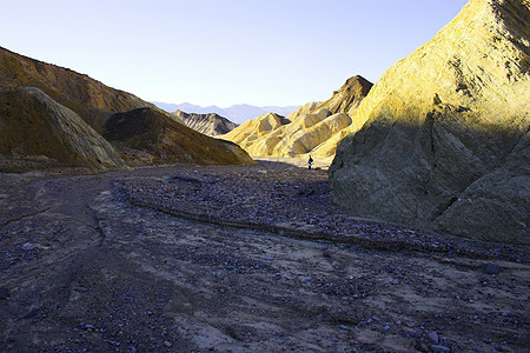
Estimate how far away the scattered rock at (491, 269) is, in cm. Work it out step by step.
Edge pixels: (484, 268), (500, 270)
Actual span ≈ 30.1 cm
Span in pixels = √((500 - 484)² + (270 - 268)²) = 16 px
Focal length ≈ 340 px
Depth = focal length × actual span / span in pixels = 340 × 30.1 / 16 = 639.6 cm
